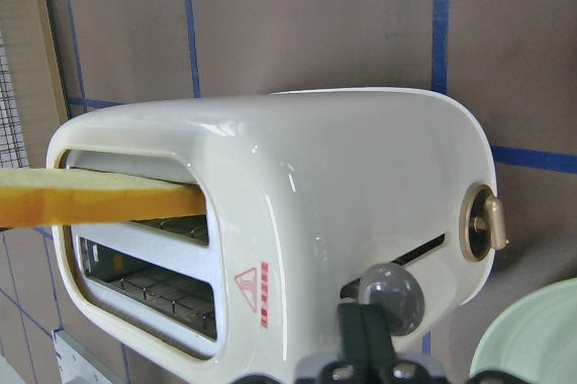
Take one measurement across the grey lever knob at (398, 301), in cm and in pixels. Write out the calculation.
True size ≈ 2.4 cm
Opposite edges: (366, 270), (420, 323)
Size in the image = sqrt((420 - 366)^2 + (323 - 270)^2) = 76 px
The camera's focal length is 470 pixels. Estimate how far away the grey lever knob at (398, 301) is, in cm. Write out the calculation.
Depth = focal length * true size / size in the image = 470 * 2.4 / 76 = 14.8 cm
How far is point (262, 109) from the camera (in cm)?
18.4
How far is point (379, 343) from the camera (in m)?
0.130
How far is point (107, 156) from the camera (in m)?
0.234
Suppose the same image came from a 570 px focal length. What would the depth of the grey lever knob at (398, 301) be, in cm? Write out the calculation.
Depth = focal length * true size / size in the image = 570 * 2.4 / 76 = 18.0 cm
